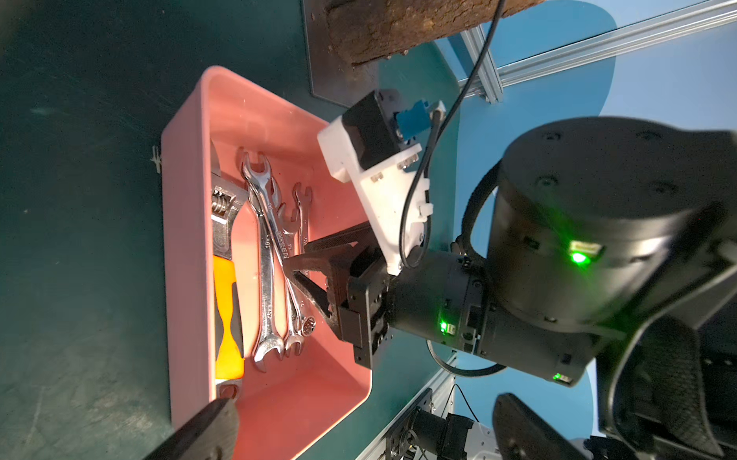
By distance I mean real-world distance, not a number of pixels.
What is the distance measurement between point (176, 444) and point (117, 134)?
180 millimetres

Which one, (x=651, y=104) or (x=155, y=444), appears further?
(x=651, y=104)

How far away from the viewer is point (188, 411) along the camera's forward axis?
16.1 cm

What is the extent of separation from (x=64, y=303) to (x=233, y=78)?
0.153 meters

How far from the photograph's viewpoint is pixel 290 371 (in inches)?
10.63

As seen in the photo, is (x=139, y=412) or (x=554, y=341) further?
(x=139, y=412)

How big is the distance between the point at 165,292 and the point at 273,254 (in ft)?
0.292

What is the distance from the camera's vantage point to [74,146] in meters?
0.151

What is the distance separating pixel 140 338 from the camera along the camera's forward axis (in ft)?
0.577

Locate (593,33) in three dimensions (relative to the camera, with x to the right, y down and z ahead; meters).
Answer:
(0.459, -0.375, 0.550)

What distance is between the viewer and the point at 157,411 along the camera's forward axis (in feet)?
0.606

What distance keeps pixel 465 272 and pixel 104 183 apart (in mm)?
224

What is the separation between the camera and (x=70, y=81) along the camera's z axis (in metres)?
0.149

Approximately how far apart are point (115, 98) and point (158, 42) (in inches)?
1.87

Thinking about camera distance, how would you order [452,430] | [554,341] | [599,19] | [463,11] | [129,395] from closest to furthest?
[554,341] < [129,395] < [463,11] < [452,430] < [599,19]

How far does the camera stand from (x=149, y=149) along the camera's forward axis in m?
0.178

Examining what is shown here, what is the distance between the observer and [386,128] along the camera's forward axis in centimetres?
13.6

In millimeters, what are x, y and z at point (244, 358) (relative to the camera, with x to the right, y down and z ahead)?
(-111, 109, 234)

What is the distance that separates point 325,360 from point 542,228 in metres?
0.259

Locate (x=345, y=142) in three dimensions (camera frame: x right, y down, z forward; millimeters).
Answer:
(-12, -43, 141)

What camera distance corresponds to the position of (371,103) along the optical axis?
13.5 centimetres

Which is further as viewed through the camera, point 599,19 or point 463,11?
point 599,19

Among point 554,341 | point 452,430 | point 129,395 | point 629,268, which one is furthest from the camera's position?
point 452,430
